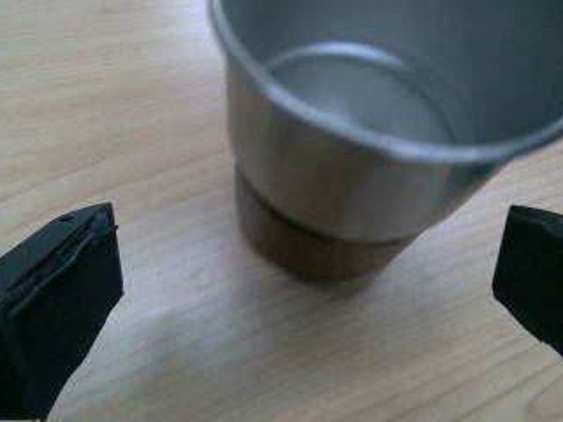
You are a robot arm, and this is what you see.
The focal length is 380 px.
Input: Could you tell me how far apart point (377, 146) and point (343, 173) really are? Tell me briefly.
Output: Approximately 11 millimetres.
Input: How far is point (104, 238) from where the picture was taken? Tell me briefly.
Output: Close to 78 millimetres.
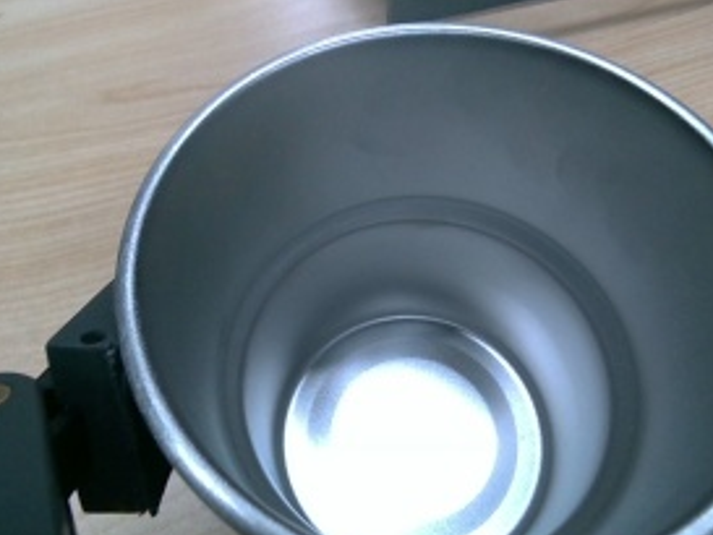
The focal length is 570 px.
Input: Could you tell me how far apart point (147, 74) and point (416, 497) really are? Tell me briefly.
Output: Approximately 168 millimetres.
Input: How far is point (24, 366) from where the picture was taken? Tell me briefly.
Output: Close to 153 millimetres.
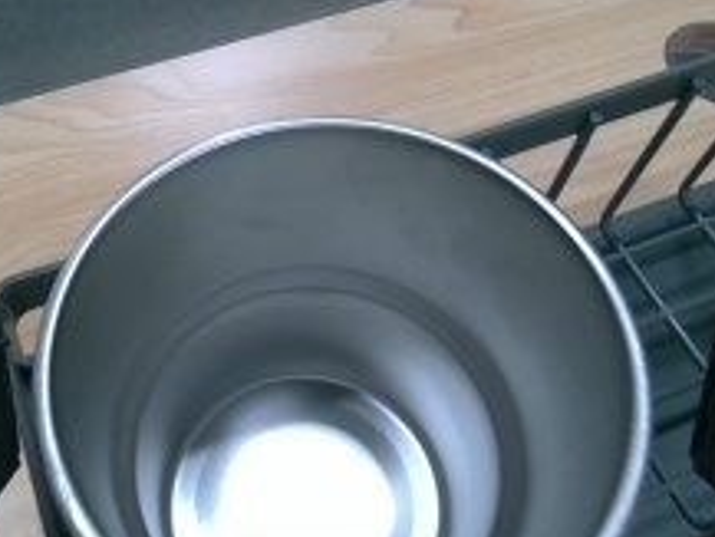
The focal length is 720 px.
Input: Could you tell me how far apart point (70, 100) and the shiny steel cup @ (341, 278) really are? Tell me briefly.
Output: Approximately 203 millimetres.
Input: How far is the shiny steel cup @ (341, 278) from where the picture was taken? Tell me briefly.
Output: Close to 126 millimetres.
